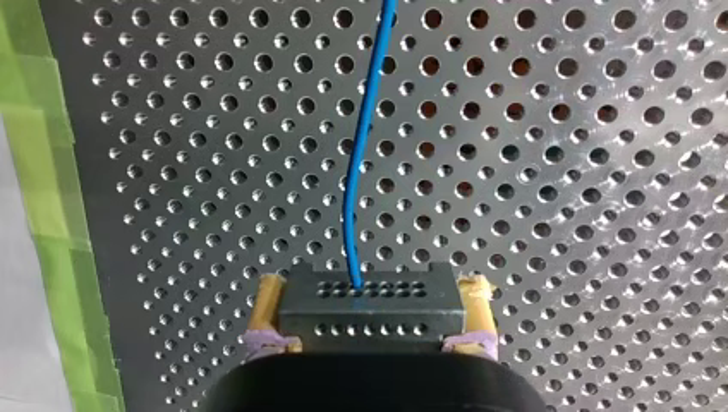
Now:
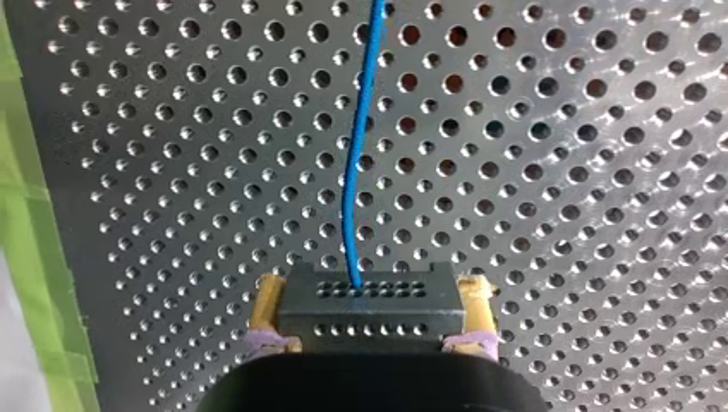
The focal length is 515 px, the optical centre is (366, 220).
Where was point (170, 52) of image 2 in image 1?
[205, 83]
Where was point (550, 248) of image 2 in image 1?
[565, 265]
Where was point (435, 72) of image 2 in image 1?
[453, 100]
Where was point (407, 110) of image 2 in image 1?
[425, 134]
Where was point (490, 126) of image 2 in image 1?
[505, 148]
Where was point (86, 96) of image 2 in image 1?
[124, 124]
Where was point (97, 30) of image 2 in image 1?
[137, 63]
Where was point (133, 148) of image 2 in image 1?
[167, 172]
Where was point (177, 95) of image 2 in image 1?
[210, 123]
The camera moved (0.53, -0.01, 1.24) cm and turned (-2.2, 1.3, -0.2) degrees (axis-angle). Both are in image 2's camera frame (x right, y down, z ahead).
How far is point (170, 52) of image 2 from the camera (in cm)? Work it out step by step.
Same point in image 1: (205, 83)
Lens distortion: small
With the camera's turn undone = (205, 83) rotated by (2.2, -1.3, 0.2) degrees = (191, 60)
Shift in x = 191 − 170 = 21 px
Pixels from centre = 191 − 366 = -175 px
Depth = (focal length × move right − pixels from centre × move ahead) ÷ shift = (515 × 0.53 − (-175) × 1.24) ÷ 21 = (272.95 − (-217)) ÷ 21 = 489.95 ÷ 21 = 23.3 cm
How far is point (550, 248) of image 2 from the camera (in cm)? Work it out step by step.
Same point in image 1: (565, 265)
Lens distortion: small
With the camera's turn undone = (565, 265) rotated by (2.2, -1.3, 0.2) degrees = (551, 246)
Shift in y = 246 − 248 = -2 px, too small to triangulate
Depth ≈ 25.8 cm
